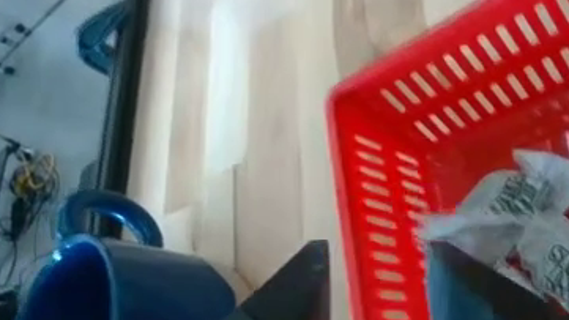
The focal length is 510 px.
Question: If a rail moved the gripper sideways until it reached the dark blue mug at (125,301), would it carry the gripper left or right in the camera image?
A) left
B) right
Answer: A)

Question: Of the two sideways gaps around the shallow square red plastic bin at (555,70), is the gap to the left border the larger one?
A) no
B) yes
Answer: B)

